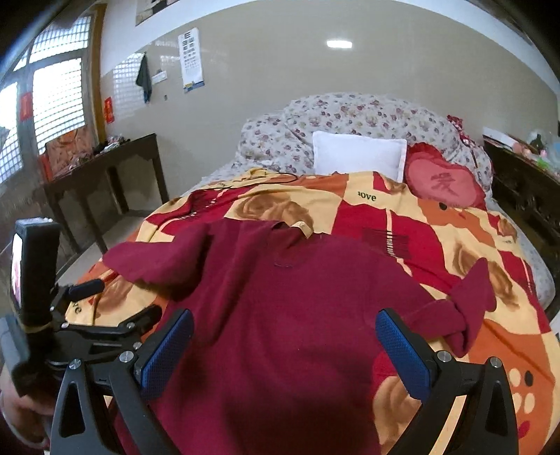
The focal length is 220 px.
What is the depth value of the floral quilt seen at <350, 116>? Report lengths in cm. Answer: 79.6 cm.
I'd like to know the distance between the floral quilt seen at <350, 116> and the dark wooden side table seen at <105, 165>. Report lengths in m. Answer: 1.558 m.
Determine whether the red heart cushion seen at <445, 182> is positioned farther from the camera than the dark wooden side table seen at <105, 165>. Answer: No.
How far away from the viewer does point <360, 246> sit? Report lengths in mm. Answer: 335 mm.
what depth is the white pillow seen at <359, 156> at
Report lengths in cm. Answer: 77.5 cm.
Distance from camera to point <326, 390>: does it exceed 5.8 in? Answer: Yes.
